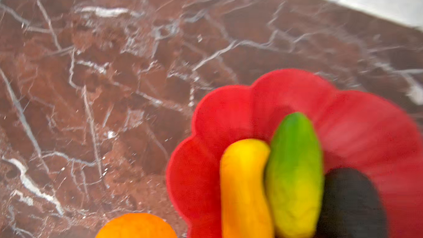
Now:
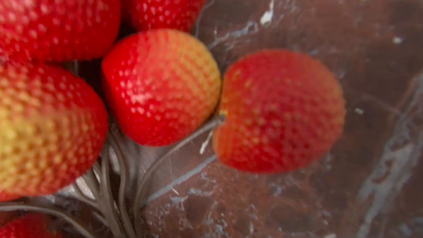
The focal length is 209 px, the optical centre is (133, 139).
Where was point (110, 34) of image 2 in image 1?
out of view
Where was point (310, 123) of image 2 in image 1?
out of view
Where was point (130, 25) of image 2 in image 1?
out of view
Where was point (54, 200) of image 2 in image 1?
out of view
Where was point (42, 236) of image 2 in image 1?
out of view
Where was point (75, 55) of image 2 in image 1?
out of view
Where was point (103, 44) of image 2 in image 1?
out of view
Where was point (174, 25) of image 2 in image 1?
out of view
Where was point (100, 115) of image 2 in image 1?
out of view
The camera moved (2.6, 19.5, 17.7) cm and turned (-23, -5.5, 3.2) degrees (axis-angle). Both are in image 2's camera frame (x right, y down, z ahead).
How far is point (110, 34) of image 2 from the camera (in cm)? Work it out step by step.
Match in image 1: out of view, so can't triangulate
Depth: about 6.4 cm
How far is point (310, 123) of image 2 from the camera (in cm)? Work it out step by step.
Match in image 1: out of view, so can't triangulate
Depth: about 5.5 cm
